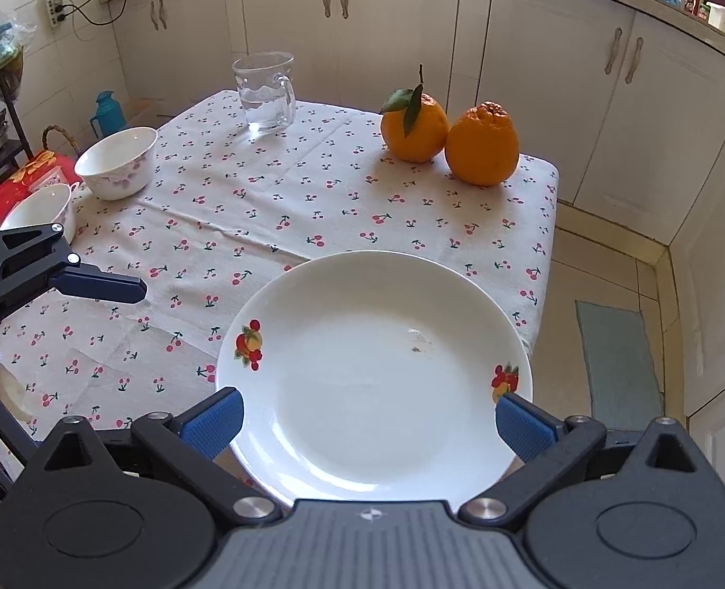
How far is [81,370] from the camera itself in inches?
9.95

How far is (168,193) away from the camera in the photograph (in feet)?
1.313

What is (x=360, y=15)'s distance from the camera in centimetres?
95.9

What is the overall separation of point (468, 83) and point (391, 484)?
110.6cm

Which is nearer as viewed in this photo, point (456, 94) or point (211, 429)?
point (211, 429)

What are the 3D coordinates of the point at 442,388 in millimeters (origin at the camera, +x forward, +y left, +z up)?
(241, -51, -59)

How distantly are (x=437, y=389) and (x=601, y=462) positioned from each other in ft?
0.558

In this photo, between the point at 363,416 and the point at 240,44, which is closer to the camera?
the point at 363,416

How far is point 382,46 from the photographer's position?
1.014 m

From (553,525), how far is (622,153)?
1208mm

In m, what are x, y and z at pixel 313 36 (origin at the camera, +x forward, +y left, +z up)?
(1.068, 0.162, 0.831)

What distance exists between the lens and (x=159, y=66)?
1373mm

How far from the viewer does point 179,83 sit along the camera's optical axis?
55.86 inches

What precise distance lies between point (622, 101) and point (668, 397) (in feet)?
2.606

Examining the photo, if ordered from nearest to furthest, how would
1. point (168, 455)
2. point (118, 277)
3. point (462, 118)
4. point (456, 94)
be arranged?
point (168, 455), point (118, 277), point (462, 118), point (456, 94)

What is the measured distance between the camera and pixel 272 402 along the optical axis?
0.228m

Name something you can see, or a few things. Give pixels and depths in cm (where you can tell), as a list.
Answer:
- glass mug [265, 93]
- mat [617, 357]: 87.2 cm

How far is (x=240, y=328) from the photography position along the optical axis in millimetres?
233
